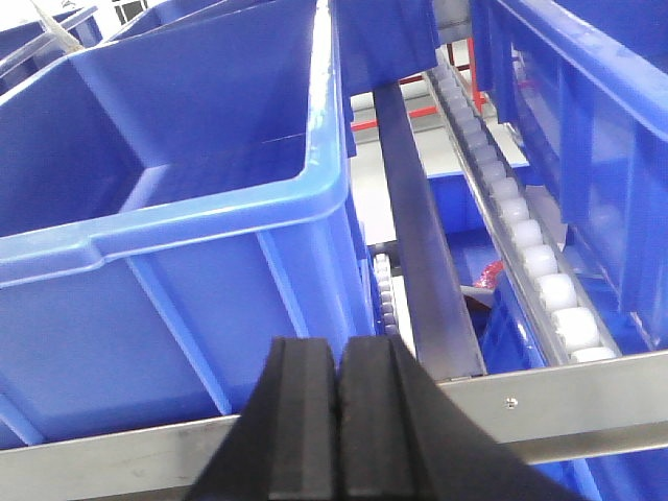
Could you estimate how far the blue crate near <188, 271> is from the camera, in centimeters? Return JSON.

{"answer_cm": 25.1}

Could you estimate how far the spot at <218, 289> is from the camera, in centimeters? Return JSON.

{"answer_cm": 25.9}

Could you estimate how far the spot at <576, 343> is from the camera, in centimeters? Return JSON.

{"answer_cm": 33.6}

Could you estimate how far the spot at <153, 413> is from the camera, in centimeters? Return JSON.

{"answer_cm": 32.1}

Could you estimate how far the spot at <434, 303> is from the camera, in centimeters? Return JSON.

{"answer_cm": 35.6}

Could you estimate how far the spot at <641, 234> is from the camera, in centimeters? Return JSON.

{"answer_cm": 28.5}

How far is the blue crate near <188, 271> away from the spot at <535, 209>, in centimeters? Return JSON.

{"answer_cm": 31.1}

How far away from the viewer does the spot at <535, 209> sit, in centimeters? Return JSON.

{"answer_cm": 44.2}

